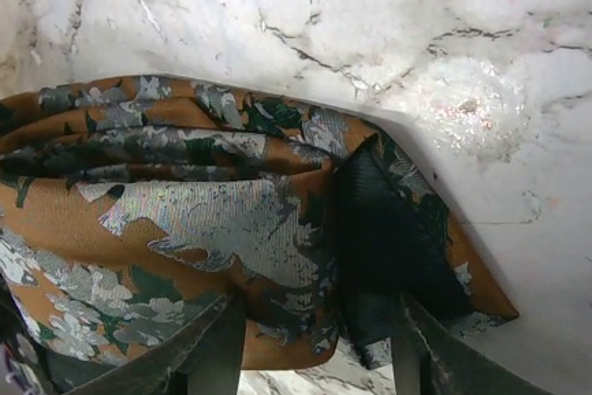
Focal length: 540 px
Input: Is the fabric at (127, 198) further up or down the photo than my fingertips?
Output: Up.
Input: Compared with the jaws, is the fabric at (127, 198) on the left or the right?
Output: Left.
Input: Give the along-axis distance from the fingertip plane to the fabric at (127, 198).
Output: Around 0.7 cm.
